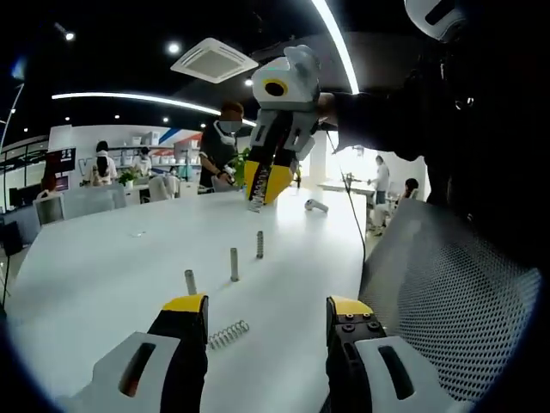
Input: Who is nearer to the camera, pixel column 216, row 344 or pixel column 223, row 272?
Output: pixel column 216, row 344
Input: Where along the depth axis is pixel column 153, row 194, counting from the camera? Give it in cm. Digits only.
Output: 241.0
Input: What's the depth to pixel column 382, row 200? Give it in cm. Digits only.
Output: 315.2
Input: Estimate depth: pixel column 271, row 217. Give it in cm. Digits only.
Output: 75.3
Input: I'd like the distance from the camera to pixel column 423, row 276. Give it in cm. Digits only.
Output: 15.7
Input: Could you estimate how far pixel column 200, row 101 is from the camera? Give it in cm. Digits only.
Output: 353.2
